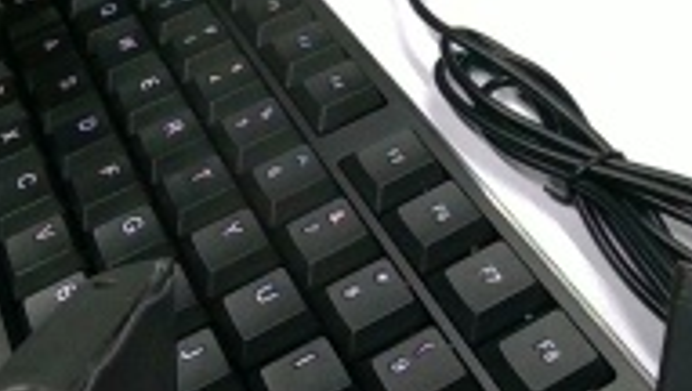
Along the camera's viewing axis, the point at (121, 324) is 8.0 centimeters out.
Along the camera's viewing axis, the point at (599, 124) is 20.7 centimeters out.
Along the camera's viewing axis, the point at (646, 273) is 16.9 centimeters out.
Along the camera's viewing axis, the point at (313, 197) is 17.7 centimeters out.
Along the camera's viewing axis, the point at (135, 168) is 19.5 centimeters out.
Along the camera's viewing axis, the point at (356, 95) is 19.2 centimeters out.
The direct distance between the point at (135, 168) and the point at (646, 273) works out to 12.1 centimeters.
A straight line from the point at (411, 77) to the point at (313, 197) would be 6.6 centimeters long.
